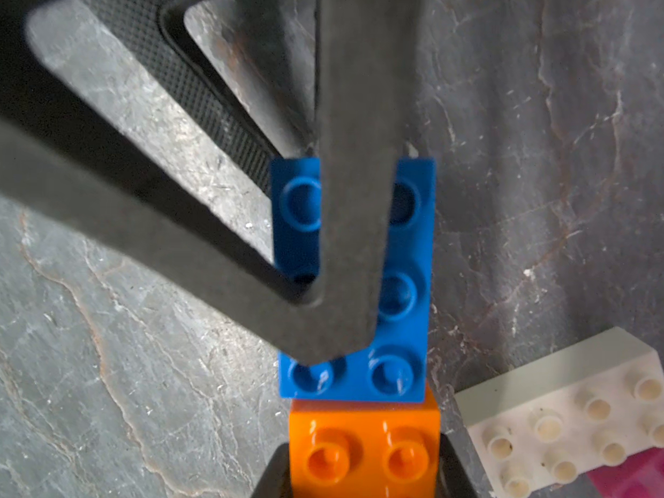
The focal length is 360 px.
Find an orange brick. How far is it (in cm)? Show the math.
Pixel: (364, 448)
Edges: (293, 495), (433, 491)
Size in the image = √((433 - 293)² + (495 - 491)²) = 140 px
Physical size ≈ 3.2 cm
Depth = focal length × physical size / size in the image = 360 × 3.2 / 140 = 8.2 cm
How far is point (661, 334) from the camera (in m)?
0.132
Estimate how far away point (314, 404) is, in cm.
7.8
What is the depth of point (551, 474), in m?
0.124
